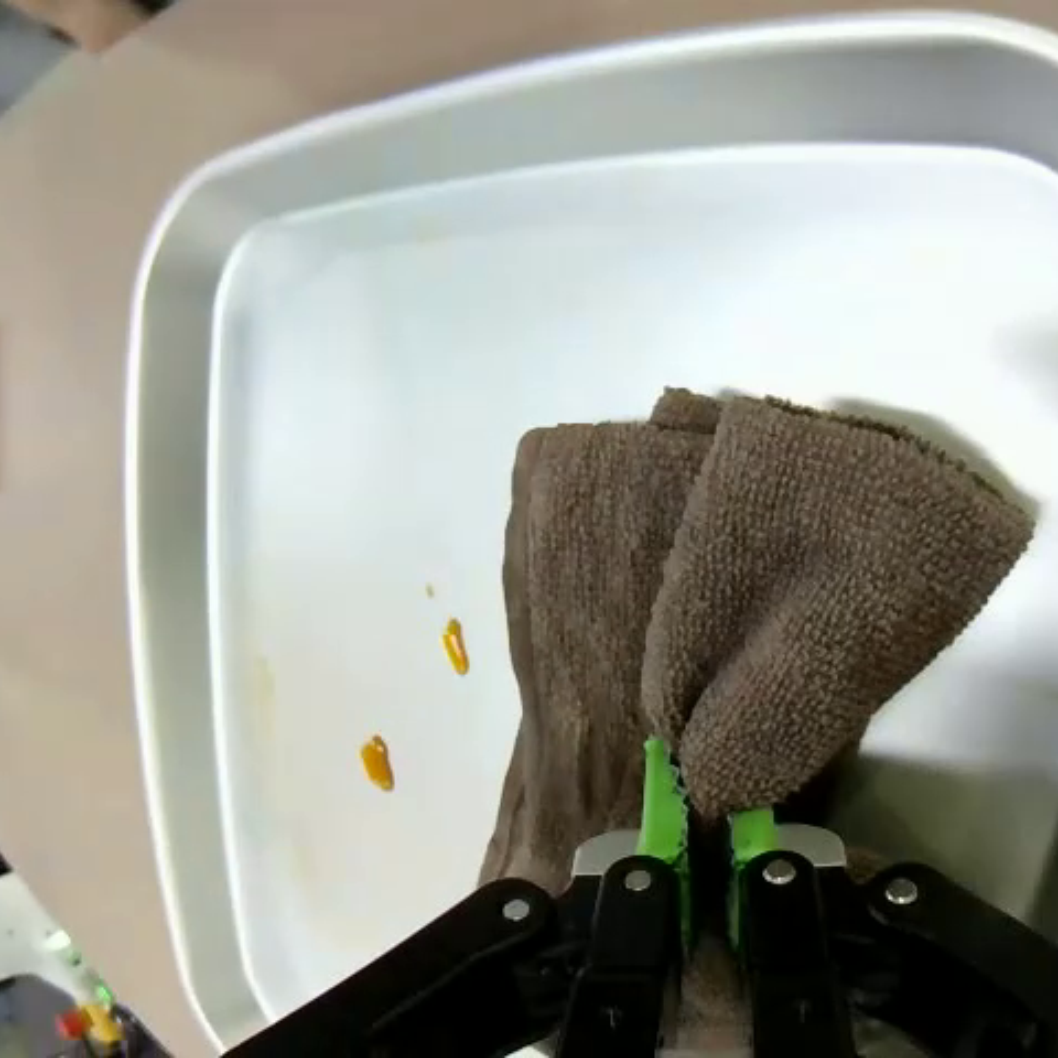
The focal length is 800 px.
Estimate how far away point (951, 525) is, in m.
0.11
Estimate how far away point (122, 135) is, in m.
0.29
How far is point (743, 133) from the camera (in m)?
0.14
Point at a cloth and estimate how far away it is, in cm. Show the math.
Position in the image: (737, 571)
Edge pixels: (748, 806), (778, 402)
Size in pixels = √((778 - 748)² + (806 - 402)²) = 405 px
Physical size ≈ 6.4 cm
Depth = focal length × physical size / size in pixels = 800 × 6.4 / 405 = 12.6 cm
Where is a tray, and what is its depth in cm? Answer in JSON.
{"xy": [854, 214], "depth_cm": 13.4}
